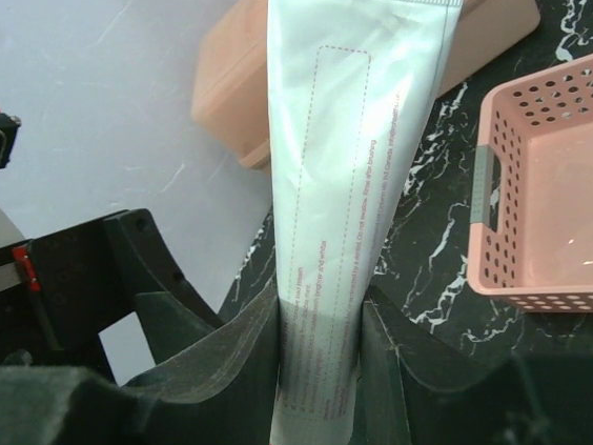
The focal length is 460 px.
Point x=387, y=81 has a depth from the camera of 4.4 inches.
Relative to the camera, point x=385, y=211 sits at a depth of 4.7 inches.
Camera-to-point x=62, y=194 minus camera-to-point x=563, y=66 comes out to 10.5 inches.
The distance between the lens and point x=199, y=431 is 2.4 inches.
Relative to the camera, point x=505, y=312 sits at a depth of 16.3 inches.
